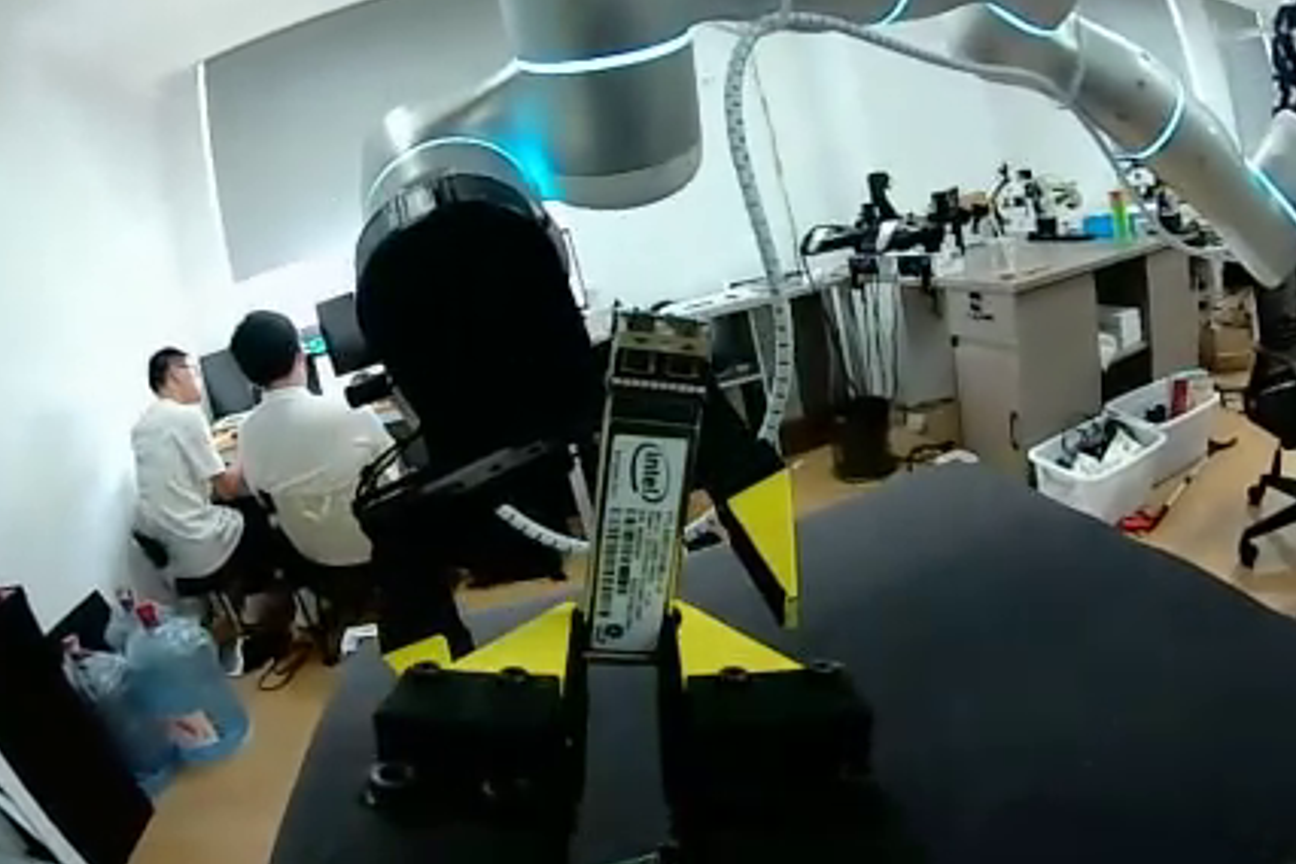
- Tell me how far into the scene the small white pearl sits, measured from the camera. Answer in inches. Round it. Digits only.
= no small white pearl in view
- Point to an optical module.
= <634, 494>
